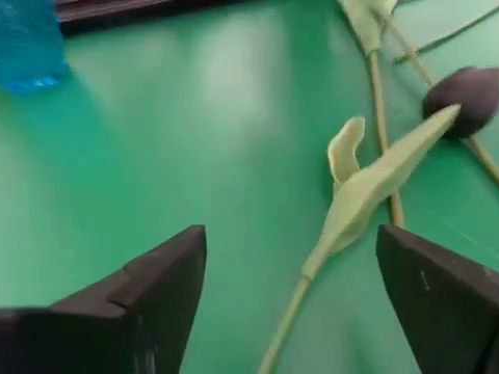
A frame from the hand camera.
Laying a cloth over one half of the frame, right or left, which half leaves the blue vase uncovered? right
Should someone behind the camera, looking the same way, grab the blue vase with their right or left hand if they want to reach across their body? right
